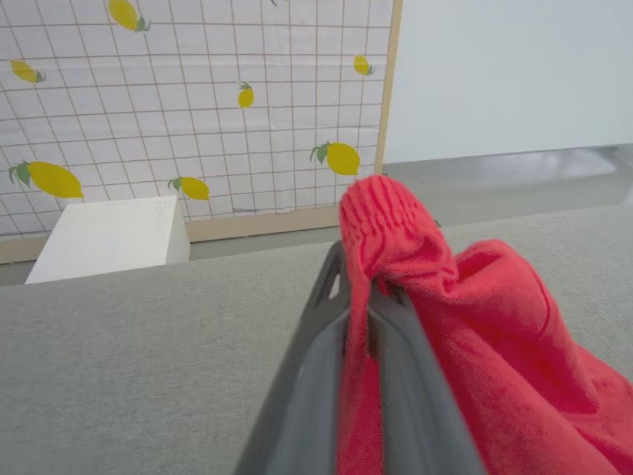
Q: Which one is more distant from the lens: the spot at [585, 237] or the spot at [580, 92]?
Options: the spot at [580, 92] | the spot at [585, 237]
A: the spot at [580, 92]
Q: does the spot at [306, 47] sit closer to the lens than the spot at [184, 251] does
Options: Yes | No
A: Yes
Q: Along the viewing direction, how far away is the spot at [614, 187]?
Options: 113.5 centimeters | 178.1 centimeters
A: 113.5 centimeters
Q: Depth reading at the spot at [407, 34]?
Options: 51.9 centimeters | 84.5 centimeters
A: 84.5 centimeters
